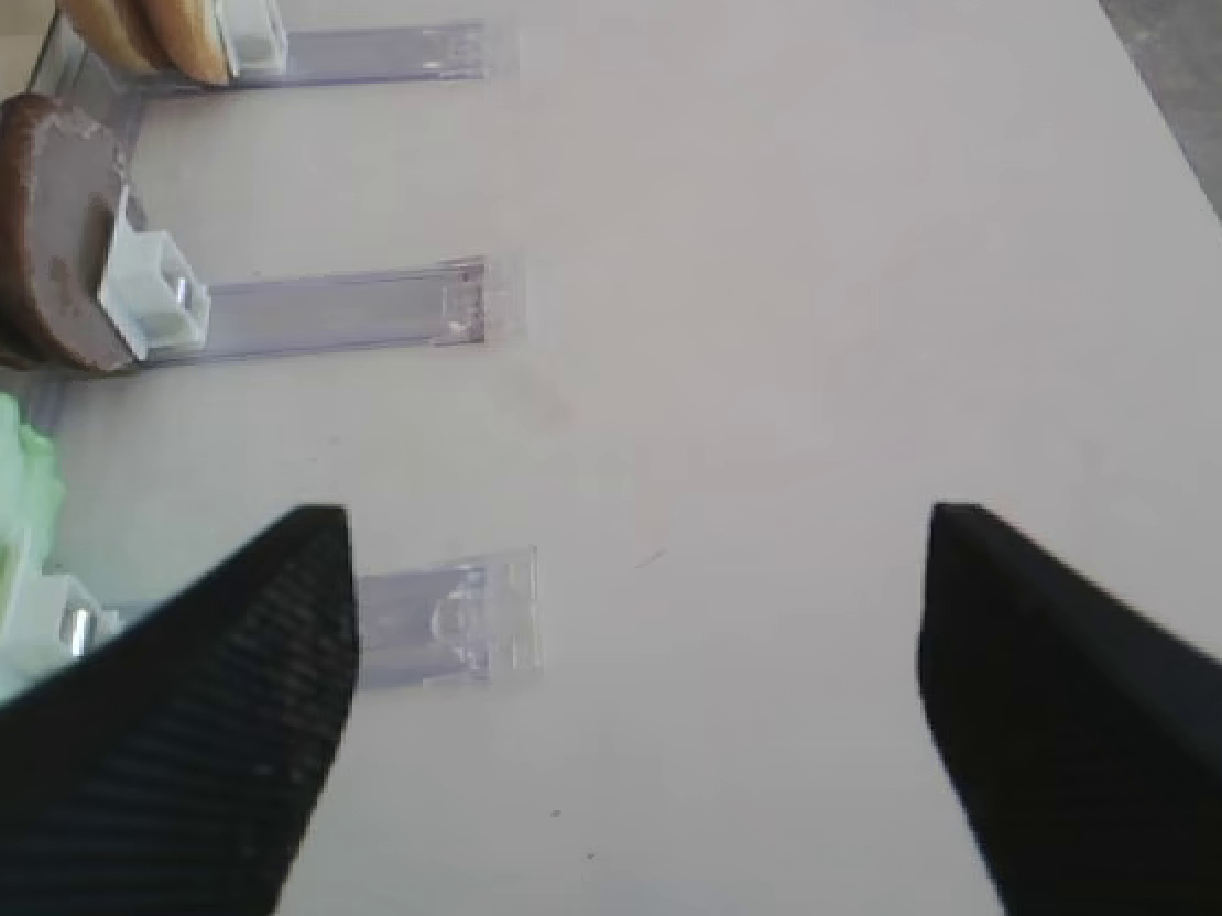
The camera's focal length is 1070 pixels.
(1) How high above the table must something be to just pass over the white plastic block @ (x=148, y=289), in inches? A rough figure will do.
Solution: 2in.
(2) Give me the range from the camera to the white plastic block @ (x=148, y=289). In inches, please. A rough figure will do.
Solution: 14in.
